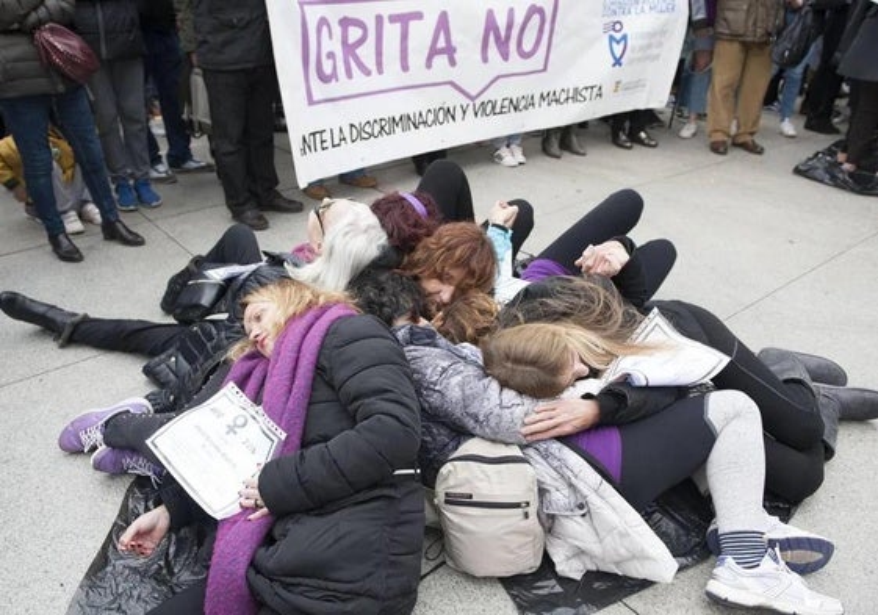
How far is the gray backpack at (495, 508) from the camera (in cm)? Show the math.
Endpoints: (478, 438), (479, 578)
Real span ≈ 36.3 cm
Span in pixels = √((479 − 478)² + (578 − 438)²) = 140 px
Focal length ≈ 690 px
Depth = focal length × real span / span in pixels = 690 × 36.3 / 140 = 178.9 cm
